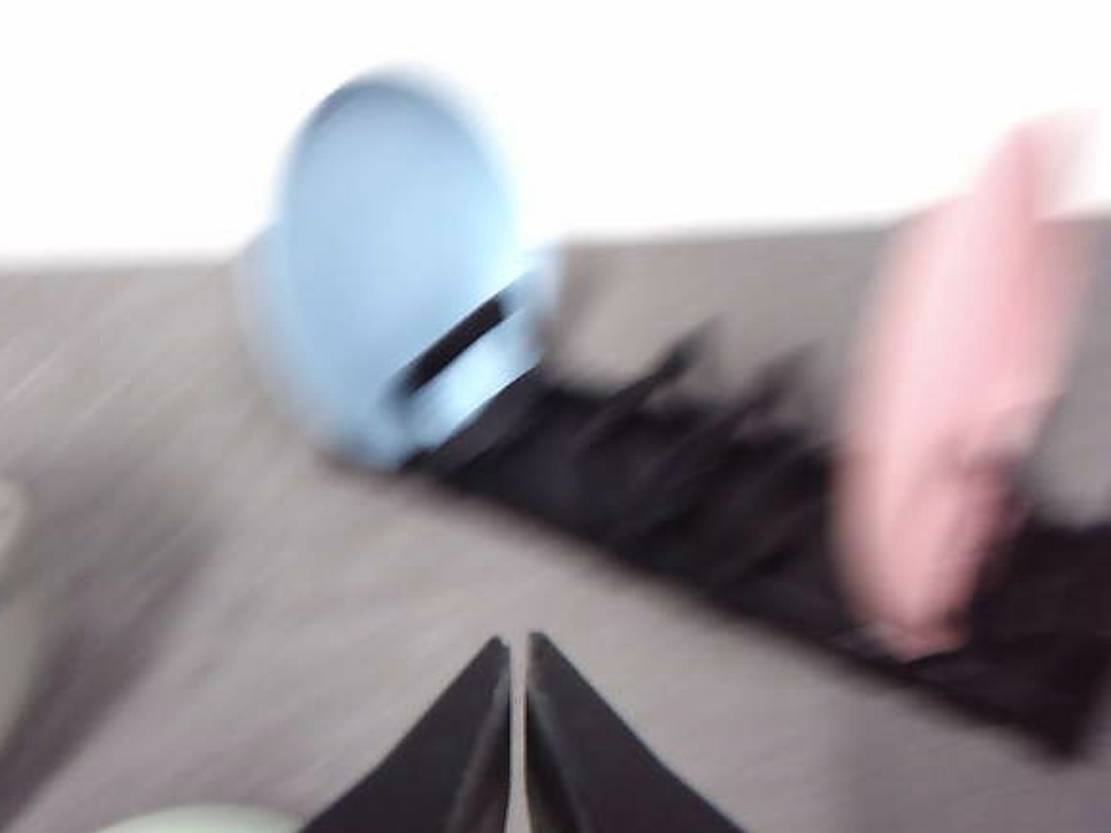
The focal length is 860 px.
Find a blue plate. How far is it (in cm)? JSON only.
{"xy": [393, 240], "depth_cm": 48.1}
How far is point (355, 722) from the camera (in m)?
0.384
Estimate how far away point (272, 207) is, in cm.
40.6
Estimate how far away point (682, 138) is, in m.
0.655
